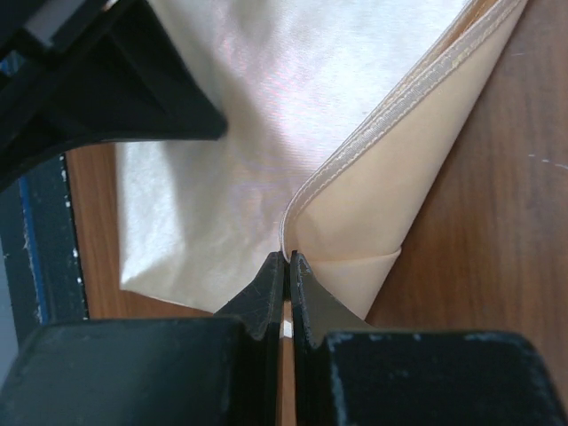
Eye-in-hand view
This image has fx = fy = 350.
How far from the camera would you say the point at column 167, row 18 is? Use a full sentence. -> The estimated depth of the point at column 167, row 18 from the camera is 0.218 m.
distance camera the point at column 248, row 171
Use a full sentence. -> In camera coordinates, the point at column 248, row 171 has a depth of 0.205 m.
For this image, determine the depth of the point at column 12, row 108. Use a full sentence. -> The camera sees the point at column 12, row 108 at a depth of 0.111 m.
